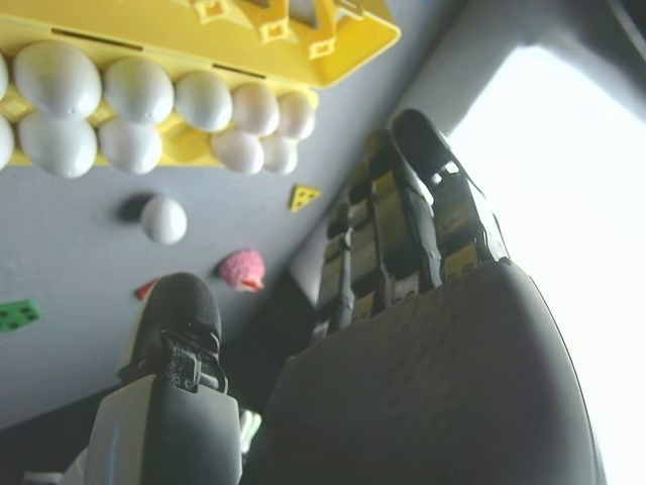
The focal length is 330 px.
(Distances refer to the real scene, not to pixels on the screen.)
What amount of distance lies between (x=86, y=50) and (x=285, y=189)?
282 millimetres

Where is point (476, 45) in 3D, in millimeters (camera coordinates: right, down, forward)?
(144, -221, 349)

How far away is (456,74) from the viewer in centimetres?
37.5

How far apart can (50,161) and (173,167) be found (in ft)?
0.411

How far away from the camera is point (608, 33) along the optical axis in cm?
28.8

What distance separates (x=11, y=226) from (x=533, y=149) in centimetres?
49.5

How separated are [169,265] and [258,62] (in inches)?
11.84

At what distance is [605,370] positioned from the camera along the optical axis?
386 millimetres

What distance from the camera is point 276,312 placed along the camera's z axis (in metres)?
0.800

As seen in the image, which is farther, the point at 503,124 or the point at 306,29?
the point at 503,124

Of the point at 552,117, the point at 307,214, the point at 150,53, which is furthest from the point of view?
the point at 307,214

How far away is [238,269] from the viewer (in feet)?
1.680

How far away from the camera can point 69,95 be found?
0.565ft

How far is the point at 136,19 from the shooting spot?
0.189 m

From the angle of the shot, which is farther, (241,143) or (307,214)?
(307,214)

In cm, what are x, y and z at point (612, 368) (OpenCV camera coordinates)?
(31.9, 13.7, 38.1)

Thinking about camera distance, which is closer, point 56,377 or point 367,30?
point 367,30

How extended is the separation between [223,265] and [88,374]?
0.999ft

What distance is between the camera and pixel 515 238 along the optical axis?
0.406 m

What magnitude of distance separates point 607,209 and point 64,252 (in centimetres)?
54.2

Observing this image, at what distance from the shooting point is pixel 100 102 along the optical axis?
20.3 cm

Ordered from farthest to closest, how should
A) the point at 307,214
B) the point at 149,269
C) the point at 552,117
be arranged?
the point at 307,214 → the point at 149,269 → the point at 552,117

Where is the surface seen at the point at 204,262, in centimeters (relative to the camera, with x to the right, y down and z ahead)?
(-20.4, 1.5, 48.5)
